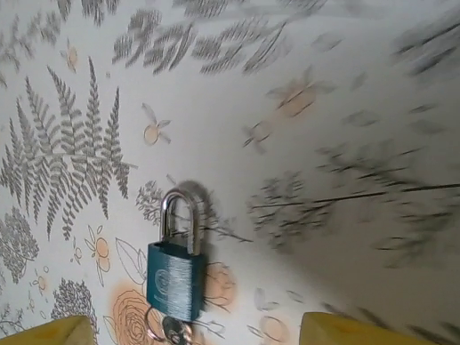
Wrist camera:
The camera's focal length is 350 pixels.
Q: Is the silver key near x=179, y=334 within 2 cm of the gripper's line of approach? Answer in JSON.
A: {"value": false}
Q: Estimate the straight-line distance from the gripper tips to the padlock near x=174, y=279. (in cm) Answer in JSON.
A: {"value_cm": 4}
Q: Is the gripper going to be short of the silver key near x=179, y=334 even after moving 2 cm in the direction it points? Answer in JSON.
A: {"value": true}
